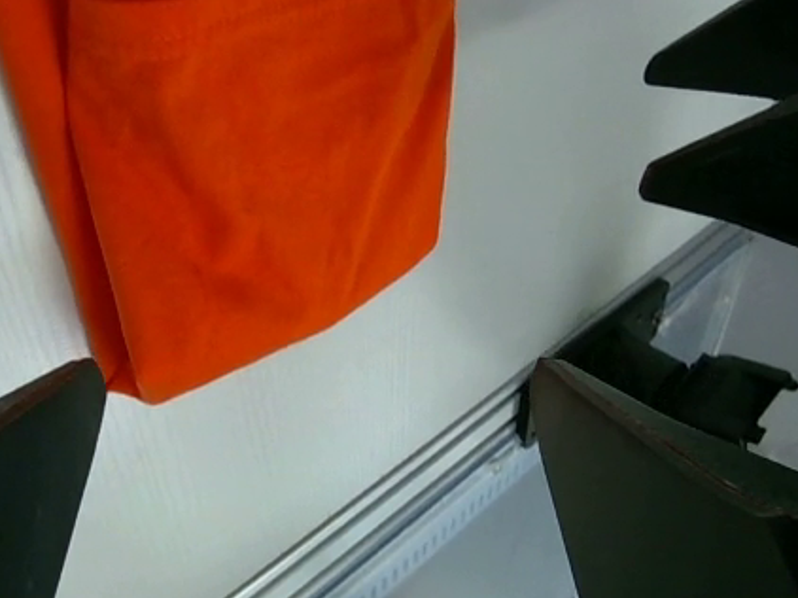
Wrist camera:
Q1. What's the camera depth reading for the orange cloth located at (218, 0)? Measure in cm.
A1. 22.6

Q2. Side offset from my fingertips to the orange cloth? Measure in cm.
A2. left by 3.0

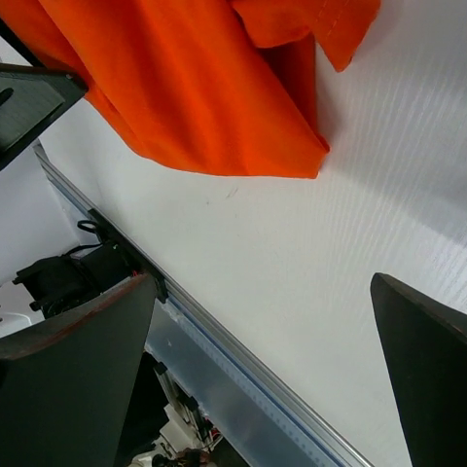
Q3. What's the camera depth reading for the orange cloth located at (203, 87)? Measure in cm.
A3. 18.7

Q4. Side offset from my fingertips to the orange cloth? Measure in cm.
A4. left by 2.9

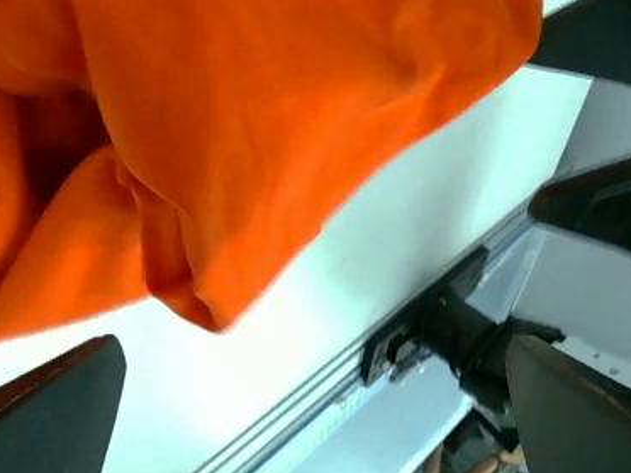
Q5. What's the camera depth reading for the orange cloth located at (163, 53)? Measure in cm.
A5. 15.2

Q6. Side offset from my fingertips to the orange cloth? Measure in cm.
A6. left by 2.8

